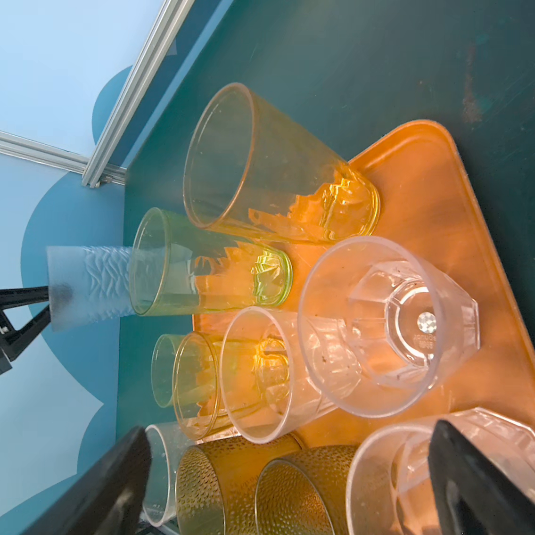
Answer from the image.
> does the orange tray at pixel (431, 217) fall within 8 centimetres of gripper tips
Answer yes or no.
No
